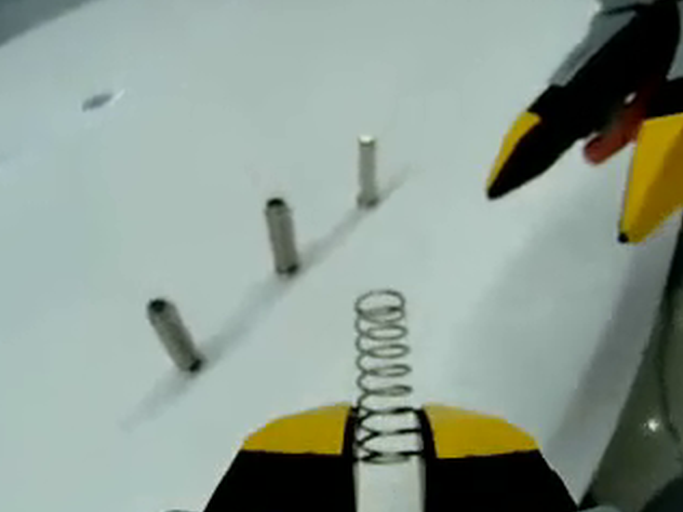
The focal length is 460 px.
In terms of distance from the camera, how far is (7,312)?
0.918ft

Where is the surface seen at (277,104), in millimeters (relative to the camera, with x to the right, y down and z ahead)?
(-66, -151, 443)

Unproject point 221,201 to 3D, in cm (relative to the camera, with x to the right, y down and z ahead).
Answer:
(-9.4, -4.0, 34.9)

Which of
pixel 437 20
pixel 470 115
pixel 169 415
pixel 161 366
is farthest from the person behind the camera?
pixel 437 20

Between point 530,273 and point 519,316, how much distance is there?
0.037 m

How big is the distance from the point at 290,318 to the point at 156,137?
257 mm

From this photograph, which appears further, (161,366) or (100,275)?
(100,275)

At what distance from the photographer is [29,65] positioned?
0.604m

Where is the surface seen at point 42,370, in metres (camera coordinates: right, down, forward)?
(-0.197, 0.082, 0.251)

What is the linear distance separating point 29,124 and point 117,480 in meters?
0.464

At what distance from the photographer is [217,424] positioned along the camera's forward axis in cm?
23.2

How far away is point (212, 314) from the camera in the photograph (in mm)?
280

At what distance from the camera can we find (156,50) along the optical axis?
0.572 meters

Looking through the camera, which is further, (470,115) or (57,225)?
(470,115)

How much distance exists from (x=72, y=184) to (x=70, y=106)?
0.585ft

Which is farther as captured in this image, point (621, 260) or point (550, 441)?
point (621, 260)

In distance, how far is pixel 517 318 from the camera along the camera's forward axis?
0.265m

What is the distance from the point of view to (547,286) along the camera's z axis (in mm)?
278

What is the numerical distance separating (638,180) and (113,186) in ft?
1.275

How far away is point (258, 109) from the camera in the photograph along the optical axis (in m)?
0.439

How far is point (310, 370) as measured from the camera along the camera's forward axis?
25.3 cm

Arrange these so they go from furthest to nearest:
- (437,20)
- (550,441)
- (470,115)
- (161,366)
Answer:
(437,20)
(470,115)
(161,366)
(550,441)

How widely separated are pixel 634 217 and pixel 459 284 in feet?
0.517
